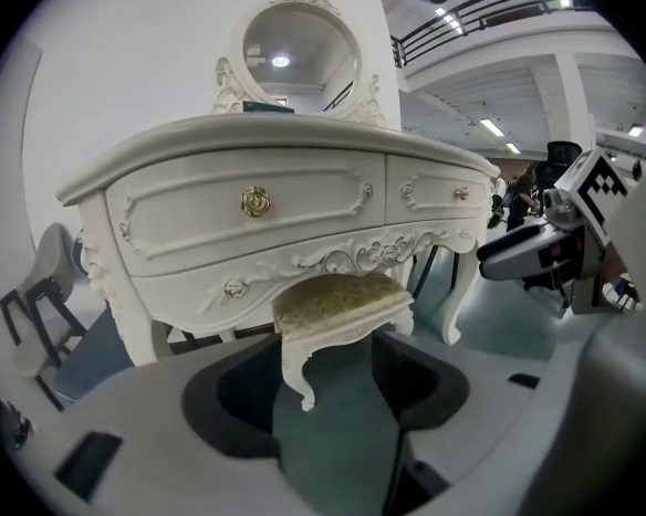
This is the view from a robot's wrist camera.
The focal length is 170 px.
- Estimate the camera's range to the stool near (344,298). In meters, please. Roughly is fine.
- It's about 0.39 m away.
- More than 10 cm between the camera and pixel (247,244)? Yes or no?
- Yes.
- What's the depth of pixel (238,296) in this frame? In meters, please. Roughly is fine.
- The depth is 0.20 m.
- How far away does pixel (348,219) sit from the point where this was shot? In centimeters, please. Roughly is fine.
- It's roughly 24 cm from the lens.
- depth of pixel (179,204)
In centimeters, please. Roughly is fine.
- That's 14 cm.
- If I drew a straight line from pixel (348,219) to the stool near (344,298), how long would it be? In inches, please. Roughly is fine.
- approx 9 in
